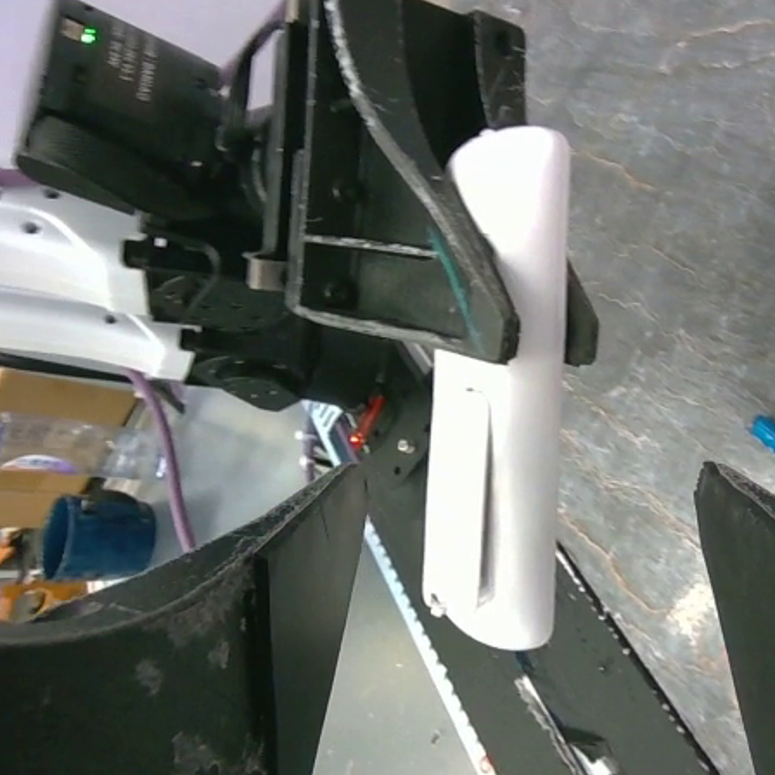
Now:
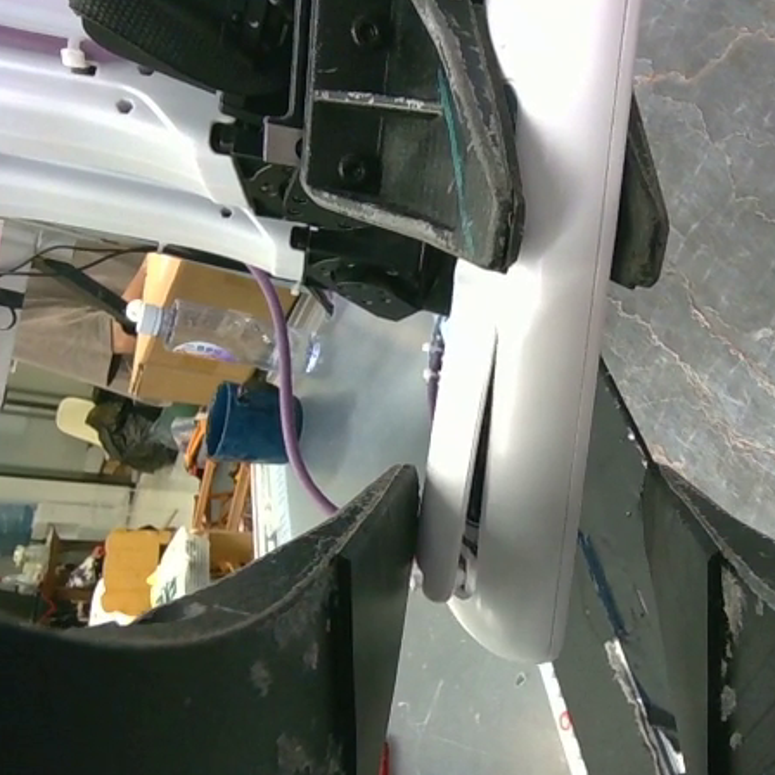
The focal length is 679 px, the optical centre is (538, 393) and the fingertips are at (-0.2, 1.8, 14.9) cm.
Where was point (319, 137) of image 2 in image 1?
[310, 269]
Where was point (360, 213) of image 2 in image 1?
[363, 328]
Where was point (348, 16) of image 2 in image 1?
[327, 179]
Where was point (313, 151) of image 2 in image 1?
[306, 280]
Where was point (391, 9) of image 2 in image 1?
[360, 173]
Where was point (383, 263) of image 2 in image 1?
[270, 358]
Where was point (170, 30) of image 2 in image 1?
[129, 172]
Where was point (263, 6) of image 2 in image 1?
[207, 150]
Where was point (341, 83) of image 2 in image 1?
[330, 230]
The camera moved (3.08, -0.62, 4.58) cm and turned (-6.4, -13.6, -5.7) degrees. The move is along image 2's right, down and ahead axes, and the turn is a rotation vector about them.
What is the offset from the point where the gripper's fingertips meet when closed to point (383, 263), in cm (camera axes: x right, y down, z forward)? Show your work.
Same point in image 1: (270, 358)
Lens distortion: small
Corrected for the turn = (270, 358) rotated by (6.4, 13.6, 5.7) degrees = (449, 268)
Shift in x = 449 - 383 = 66 px
Pixels from centre = 449 - 538 = -89 px
Depth = (focal length * move right - pixels from centre * move ahead) / shift = (679 * 3.08 - (-89) * 4.58) / 66 = (2091.32 - (-407.62)) / 66 = 2498.94 / 66 = 37.9 cm
Right of the camera = (x - centre x) * depth / focal length = (383 - 538) * 37.9 / 679 = -8.7 cm
Down from the camera = (y - centre y) * depth / focal length = (263 - 393) * 37.9 / 679 = -7.3 cm
Offset = (right, down, depth) - fingertips = (-8.7, -7.3, 37.9) - (-0.2, 1.8, 14.9) = (-8.5, -9.1, 23.0) cm
Between the fingers? no
